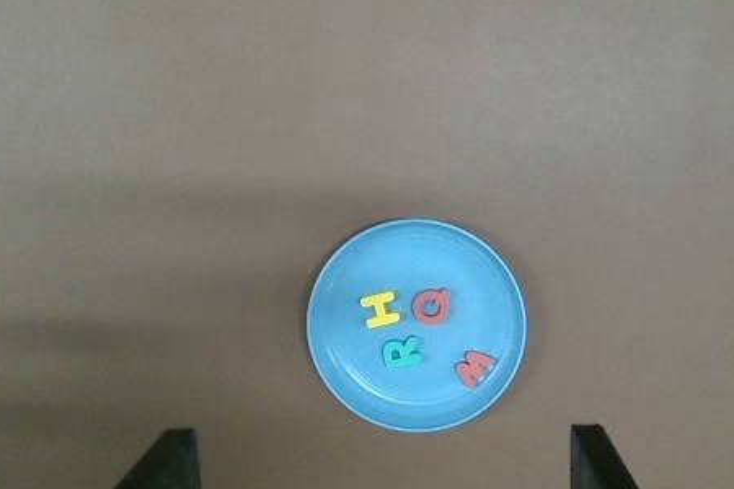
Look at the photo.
Q: Is the closest approach of the TCP's axis to the blue plate near (415, 307) within 30mm?
A. No
B. Yes
A: A
Q: What is the projected distance from the fingertips to the blue plate near (415, 307) along the approach direction?
A. 238mm
B. 410mm
A: B
